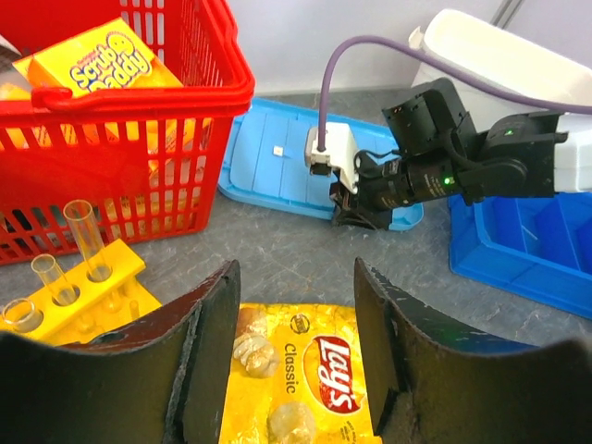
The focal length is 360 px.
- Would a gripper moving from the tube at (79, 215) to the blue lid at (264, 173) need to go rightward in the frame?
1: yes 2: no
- 1
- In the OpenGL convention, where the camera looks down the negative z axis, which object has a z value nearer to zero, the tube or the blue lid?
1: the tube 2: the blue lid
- 1
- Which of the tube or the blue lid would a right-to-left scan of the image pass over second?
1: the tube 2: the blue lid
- 1
